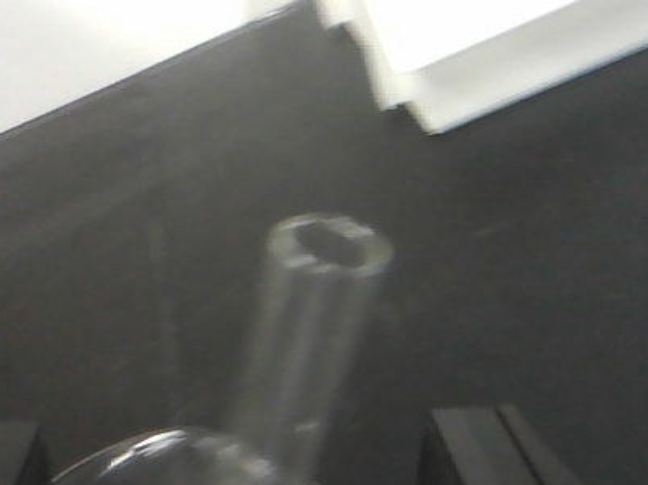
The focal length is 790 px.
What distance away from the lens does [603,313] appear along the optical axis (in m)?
0.315

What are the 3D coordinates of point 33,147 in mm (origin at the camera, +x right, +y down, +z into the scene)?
(-240, -79, 635)

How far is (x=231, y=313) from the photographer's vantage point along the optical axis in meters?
0.388

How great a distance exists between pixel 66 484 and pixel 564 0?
303mm

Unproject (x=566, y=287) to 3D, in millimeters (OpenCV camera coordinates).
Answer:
(96, 18, 331)

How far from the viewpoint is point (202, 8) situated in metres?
0.622

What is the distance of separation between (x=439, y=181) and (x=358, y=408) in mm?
144

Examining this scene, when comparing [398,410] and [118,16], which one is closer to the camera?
[398,410]

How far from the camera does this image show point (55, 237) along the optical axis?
0.508 m

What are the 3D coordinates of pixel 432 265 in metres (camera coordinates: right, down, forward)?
(0.049, 0.010, 0.367)

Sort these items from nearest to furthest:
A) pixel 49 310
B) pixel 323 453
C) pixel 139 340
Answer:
1. pixel 323 453
2. pixel 139 340
3. pixel 49 310

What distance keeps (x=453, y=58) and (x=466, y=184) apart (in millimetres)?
61

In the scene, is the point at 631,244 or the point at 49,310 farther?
the point at 49,310

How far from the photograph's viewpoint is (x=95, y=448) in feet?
1.133

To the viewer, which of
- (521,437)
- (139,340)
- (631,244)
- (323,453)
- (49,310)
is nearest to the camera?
(521,437)

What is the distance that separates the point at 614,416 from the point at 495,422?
190 millimetres

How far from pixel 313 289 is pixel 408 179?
272mm

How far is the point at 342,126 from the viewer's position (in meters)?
0.490

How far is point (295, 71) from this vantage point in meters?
0.575

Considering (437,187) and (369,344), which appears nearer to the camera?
(369,344)

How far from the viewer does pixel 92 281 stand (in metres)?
0.453

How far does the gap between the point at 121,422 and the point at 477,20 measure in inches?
9.79

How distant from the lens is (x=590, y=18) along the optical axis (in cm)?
39.4
